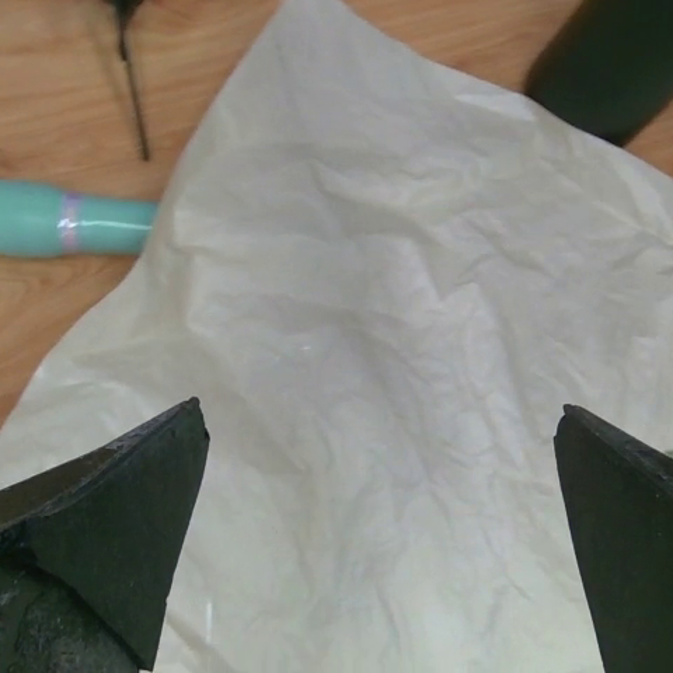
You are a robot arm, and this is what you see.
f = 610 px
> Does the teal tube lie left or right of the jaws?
left
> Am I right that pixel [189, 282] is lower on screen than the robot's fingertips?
no
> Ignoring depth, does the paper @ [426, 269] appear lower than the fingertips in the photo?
no
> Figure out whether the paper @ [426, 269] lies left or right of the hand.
right
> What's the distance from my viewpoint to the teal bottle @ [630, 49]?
37.5cm
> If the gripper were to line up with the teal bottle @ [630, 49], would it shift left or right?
right
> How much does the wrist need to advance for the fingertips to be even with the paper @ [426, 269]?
22.5cm
